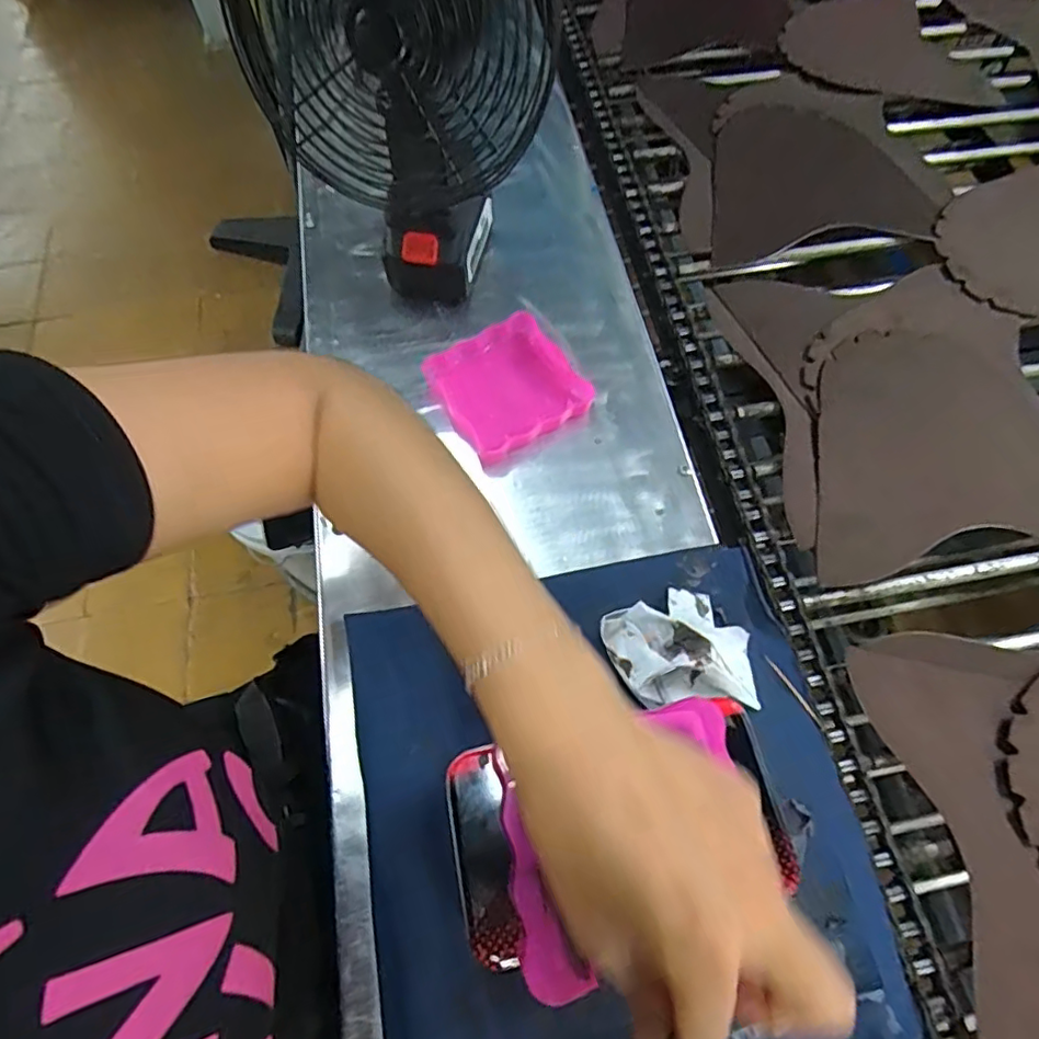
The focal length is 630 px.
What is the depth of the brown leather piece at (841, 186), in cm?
71.3
